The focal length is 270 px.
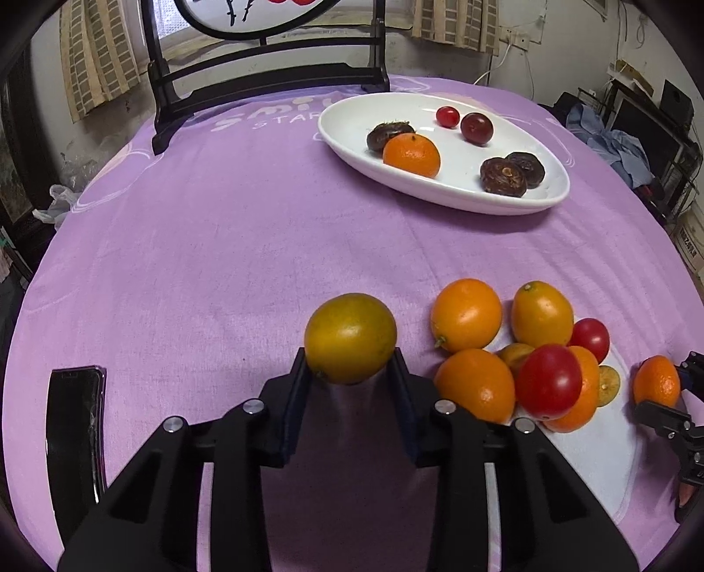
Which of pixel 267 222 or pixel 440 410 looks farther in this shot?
pixel 267 222

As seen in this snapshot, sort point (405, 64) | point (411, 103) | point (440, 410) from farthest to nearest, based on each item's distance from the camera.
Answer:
point (405, 64) → point (411, 103) → point (440, 410)

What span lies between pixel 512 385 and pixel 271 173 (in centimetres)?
22.6

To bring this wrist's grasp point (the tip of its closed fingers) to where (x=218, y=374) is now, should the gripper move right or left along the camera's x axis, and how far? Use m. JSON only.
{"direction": "left", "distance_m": 0.064}

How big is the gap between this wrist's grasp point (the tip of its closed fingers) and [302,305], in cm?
3.7

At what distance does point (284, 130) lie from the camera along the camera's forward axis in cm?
25.7

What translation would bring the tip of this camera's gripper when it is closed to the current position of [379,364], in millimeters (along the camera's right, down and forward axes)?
(13, -6, -28)

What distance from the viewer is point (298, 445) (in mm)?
102

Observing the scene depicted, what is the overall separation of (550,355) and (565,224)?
19.1 centimetres

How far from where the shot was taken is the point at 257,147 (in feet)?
0.784

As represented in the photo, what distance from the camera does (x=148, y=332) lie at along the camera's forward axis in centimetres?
12.8

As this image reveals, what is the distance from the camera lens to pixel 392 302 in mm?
142

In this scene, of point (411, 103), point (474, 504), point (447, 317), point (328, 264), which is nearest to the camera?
point (474, 504)

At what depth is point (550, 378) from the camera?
0.072 meters

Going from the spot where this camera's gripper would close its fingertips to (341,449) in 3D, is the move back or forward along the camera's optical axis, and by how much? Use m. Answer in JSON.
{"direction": "back", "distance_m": 0.029}

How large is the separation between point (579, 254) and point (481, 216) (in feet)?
0.332

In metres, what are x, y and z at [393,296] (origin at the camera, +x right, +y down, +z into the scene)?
(0.024, 0.004, 0.144)

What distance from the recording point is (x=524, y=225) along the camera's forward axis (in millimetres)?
182

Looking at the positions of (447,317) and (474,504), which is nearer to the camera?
(474,504)

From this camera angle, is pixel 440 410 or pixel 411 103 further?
pixel 411 103

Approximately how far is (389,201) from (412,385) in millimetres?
140

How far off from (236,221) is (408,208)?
0.407ft

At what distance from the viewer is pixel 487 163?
0.185 m

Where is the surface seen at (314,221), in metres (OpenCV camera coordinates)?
(-0.022, -0.046, 0.176)

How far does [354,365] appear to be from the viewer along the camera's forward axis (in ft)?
0.322

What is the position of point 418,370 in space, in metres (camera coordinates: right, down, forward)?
(0.033, 0.038, 0.121)

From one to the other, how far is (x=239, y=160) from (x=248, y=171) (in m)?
0.029
